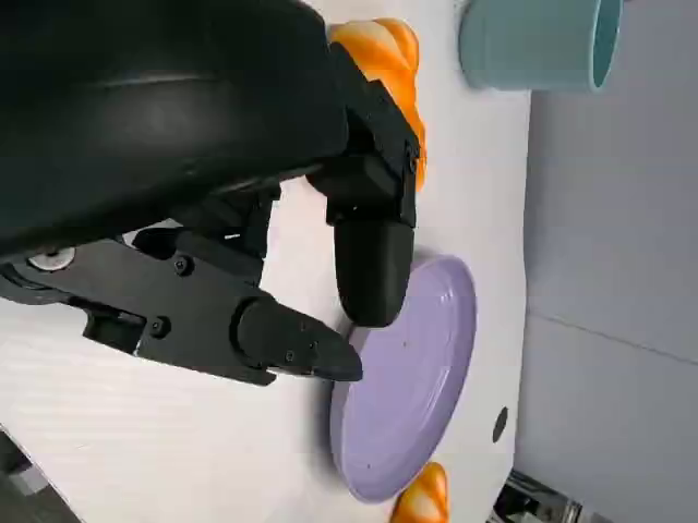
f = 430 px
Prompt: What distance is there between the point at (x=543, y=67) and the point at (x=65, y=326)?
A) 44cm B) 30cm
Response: B)

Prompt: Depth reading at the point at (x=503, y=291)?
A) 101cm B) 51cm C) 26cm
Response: B)

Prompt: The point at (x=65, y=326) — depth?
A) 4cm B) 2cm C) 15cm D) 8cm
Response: C)

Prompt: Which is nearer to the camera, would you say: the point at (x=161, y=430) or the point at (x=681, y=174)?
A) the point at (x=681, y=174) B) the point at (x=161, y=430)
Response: B)

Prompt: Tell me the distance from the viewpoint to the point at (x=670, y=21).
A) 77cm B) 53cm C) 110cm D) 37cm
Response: D)

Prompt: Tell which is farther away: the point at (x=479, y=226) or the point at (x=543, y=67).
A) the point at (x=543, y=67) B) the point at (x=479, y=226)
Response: B)

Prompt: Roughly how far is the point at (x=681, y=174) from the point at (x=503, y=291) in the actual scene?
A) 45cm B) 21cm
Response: B)

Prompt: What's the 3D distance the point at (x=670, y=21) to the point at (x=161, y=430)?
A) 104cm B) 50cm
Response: B)

